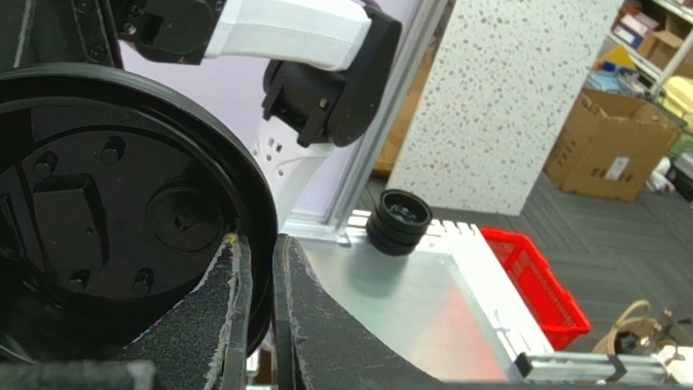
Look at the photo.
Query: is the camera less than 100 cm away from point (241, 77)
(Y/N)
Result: Y
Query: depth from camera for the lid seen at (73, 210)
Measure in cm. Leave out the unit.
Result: 14.5
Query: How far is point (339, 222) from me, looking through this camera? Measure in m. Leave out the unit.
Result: 1.042
